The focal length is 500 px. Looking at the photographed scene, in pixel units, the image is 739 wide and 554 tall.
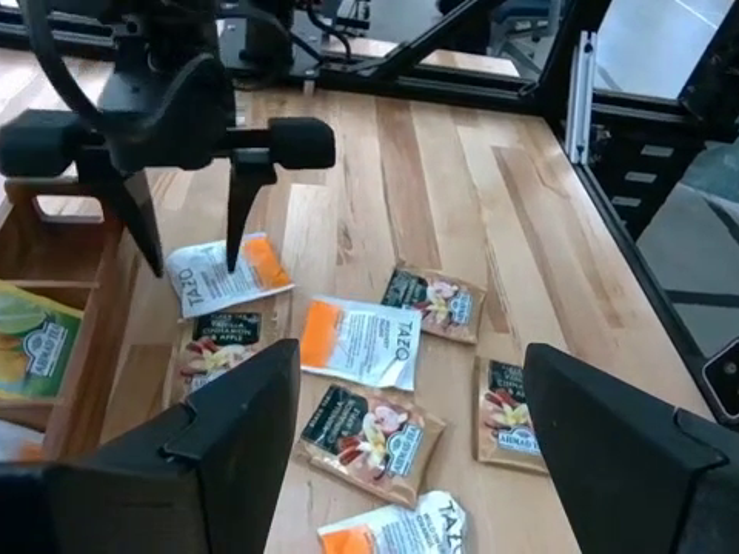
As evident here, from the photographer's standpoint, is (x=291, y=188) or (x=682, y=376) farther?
(x=291, y=188)

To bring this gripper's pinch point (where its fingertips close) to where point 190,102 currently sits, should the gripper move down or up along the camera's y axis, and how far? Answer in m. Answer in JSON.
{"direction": "up", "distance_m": 0.103}

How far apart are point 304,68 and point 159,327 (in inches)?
15.63

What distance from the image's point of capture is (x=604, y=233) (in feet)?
1.610

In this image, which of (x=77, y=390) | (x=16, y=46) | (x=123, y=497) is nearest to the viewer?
(x=123, y=497)

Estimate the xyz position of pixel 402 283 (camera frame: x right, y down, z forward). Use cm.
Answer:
(2.6, 0.6, 39.2)

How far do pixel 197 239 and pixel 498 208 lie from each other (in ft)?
0.925

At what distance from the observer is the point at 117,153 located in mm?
240

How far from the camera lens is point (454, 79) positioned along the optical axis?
2.157 feet

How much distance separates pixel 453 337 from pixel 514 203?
20.3 cm

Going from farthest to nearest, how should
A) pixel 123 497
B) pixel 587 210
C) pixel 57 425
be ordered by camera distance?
pixel 587 210 > pixel 57 425 > pixel 123 497

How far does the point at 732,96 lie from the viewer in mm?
652

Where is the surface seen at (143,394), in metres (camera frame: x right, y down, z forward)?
(-0.135, 0.071, 0.299)

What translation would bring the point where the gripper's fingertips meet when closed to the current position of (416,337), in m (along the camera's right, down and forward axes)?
(0.022, 0.023, 0.246)

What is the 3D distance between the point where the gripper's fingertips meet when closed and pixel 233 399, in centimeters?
4.7

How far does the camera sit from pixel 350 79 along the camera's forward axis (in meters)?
0.612

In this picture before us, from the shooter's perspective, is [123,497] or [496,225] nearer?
[123,497]

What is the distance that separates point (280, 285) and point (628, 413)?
1.048 ft

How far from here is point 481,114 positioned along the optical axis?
2.090 feet

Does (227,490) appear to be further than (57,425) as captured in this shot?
No

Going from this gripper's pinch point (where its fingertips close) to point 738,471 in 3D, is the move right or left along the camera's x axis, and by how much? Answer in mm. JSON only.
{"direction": "right", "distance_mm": 31}

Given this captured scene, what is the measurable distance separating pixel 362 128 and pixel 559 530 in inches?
17.30

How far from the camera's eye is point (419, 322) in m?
0.366

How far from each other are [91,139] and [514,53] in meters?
2.772

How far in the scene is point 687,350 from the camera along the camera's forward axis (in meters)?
0.388

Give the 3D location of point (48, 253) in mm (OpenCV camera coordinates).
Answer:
(-224, -17, 349)

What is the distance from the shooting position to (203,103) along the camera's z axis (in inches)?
9.56
